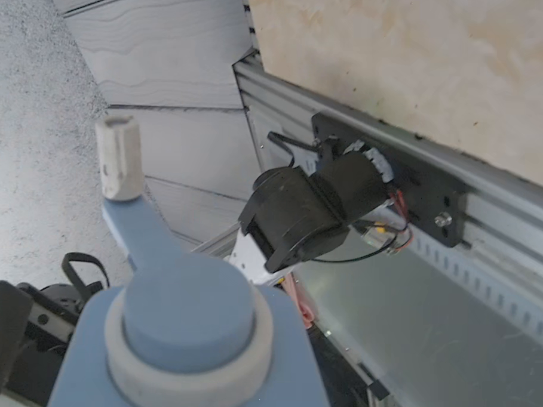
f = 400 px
Prompt: Of the surface at <341, 44> and the surface at <494, 212>, which sits deeper in the scene?
Response: The surface at <341, 44>

Prompt: Tell me the distance between the camera and the surface at <282, 131>. Answer in centimetres.
Response: 59.0 centimetres

Prompt: Ranking the surface at <408, 71> and the surface at <325, 28> by distance from the camera, which comes out farther?
Response: The surface at <325, 28>

